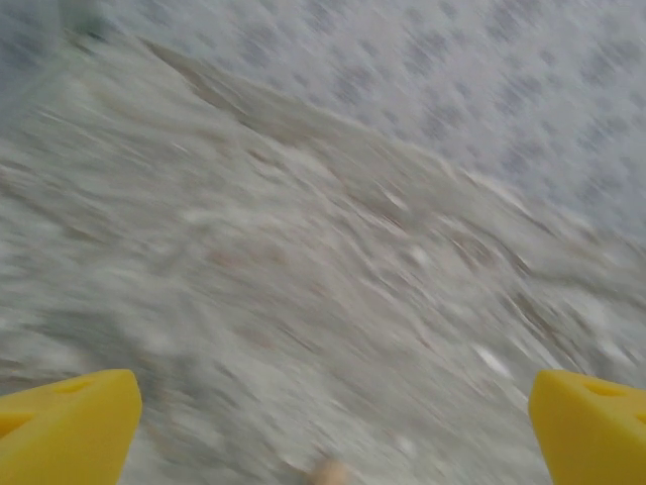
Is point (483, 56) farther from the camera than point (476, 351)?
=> yes
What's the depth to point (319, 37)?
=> I'd estimate 42.8 centimetres.
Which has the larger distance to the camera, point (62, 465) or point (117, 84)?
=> Point (117, 84) is the more distant one.
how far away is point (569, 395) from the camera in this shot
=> 7.8 centimetres.
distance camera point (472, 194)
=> It's roughly 47.2 centimetres from the lens.
